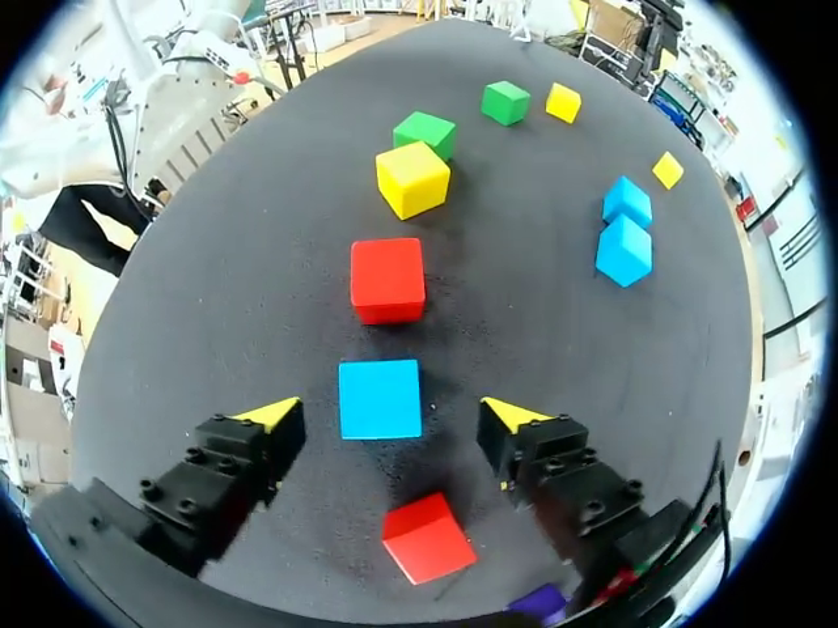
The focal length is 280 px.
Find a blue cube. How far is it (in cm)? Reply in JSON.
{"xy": [381, 399], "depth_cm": 9.7}
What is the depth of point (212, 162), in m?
0.185
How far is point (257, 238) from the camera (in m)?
0.155
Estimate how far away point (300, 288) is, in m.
0.144
